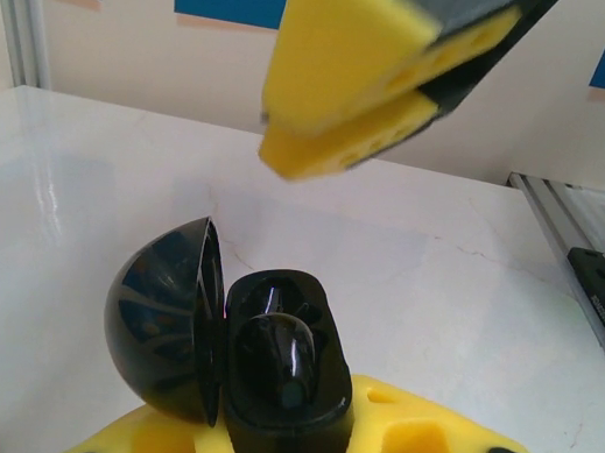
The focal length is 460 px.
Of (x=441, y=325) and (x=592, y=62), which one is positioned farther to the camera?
(x=592, y=62)

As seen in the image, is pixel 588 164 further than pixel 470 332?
Yes

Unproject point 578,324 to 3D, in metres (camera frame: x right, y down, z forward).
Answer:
(0.205, 0.073, 0.344)

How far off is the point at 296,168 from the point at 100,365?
17.2 cm

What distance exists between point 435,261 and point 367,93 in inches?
12.24

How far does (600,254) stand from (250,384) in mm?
466

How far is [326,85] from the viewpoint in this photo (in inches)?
4.16

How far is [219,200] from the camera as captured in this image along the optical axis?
0.432 meters

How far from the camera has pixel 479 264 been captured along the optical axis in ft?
1.309

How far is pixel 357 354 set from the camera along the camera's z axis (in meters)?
0.282

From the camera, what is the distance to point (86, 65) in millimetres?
688

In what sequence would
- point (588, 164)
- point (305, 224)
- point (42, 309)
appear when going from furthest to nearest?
point (588, 164), point (305, 224), point (42, 309)

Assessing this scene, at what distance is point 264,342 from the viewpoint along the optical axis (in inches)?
2.67

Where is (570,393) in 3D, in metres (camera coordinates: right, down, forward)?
(0.163, 0.101, 0.281)

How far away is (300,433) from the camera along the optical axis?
62 mm

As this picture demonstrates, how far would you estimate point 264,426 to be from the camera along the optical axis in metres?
0.063

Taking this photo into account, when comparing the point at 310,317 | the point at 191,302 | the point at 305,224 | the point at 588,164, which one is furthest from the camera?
the point at 588,164

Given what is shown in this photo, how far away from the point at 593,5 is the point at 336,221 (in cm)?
40.1

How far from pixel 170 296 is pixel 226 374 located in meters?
0.016

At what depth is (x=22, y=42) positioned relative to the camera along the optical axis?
666 mm

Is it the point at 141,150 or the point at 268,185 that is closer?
the point at 268,185

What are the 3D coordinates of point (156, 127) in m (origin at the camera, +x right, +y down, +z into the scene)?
(-0.187, -0.127, 0.581)
